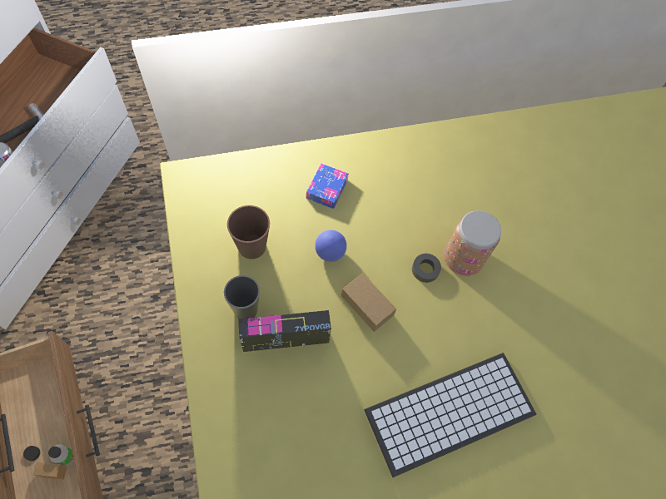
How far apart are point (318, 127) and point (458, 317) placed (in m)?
0.757

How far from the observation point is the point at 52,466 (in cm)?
166.9

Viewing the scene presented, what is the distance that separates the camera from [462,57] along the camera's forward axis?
1.602m

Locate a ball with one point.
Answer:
[330, 245]

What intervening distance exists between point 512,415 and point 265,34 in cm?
97.3

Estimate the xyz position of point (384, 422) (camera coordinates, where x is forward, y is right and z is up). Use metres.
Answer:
(1.124, 0.095, -0.322)

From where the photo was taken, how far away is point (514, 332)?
123.3cm

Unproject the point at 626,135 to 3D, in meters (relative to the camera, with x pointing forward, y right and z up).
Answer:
(1.471, 0.712, 0.278)

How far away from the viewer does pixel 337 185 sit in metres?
1.333

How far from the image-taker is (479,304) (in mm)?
1256

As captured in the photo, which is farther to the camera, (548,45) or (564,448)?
(548,45)

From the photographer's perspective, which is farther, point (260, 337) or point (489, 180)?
point (489, 180)

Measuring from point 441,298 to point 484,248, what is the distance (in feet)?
0.505

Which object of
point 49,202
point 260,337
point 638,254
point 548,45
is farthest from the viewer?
point 49,202

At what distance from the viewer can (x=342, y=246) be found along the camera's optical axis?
1.238 m

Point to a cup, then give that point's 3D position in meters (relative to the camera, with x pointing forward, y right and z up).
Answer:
(249, 229), at (1.281, -0.177, 0.041)

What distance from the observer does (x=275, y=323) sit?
1120 mm

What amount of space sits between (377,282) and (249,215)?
29.9 centimetres

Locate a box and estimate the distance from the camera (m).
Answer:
[368, 302], 1.204 m

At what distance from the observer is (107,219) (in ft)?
7.469
